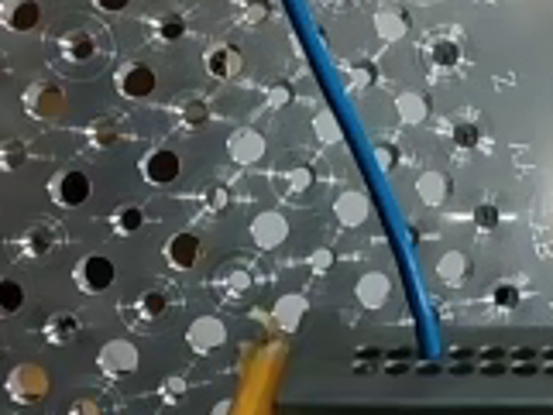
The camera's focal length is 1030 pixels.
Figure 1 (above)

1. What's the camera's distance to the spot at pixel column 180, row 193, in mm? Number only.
242
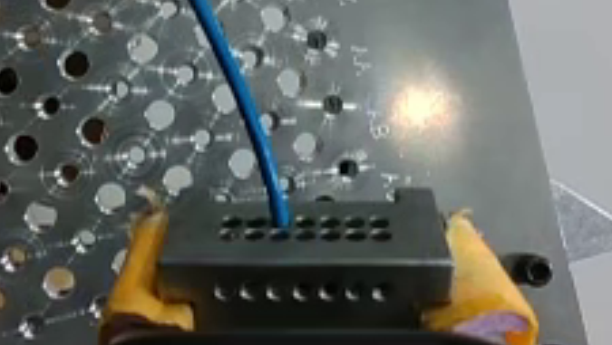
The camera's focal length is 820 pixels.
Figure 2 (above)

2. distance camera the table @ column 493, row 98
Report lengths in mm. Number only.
254
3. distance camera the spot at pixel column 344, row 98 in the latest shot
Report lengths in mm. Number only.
246
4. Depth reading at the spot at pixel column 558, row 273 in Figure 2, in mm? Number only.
261
